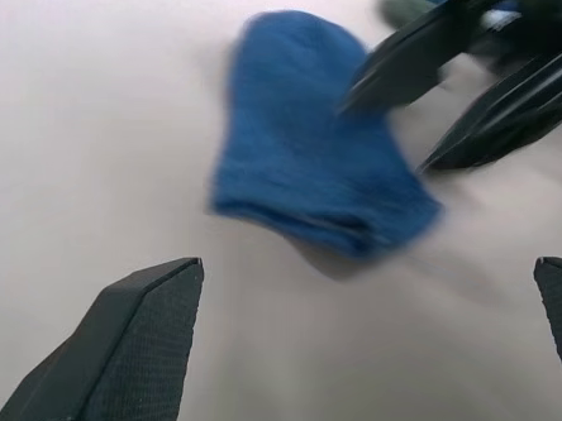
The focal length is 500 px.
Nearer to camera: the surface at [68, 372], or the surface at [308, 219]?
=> The surface at [68, 372]
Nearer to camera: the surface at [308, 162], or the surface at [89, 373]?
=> The surface at [89, 373]
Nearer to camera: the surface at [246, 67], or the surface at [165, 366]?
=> The surface at [165, 366]
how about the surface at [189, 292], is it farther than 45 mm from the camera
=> Yes
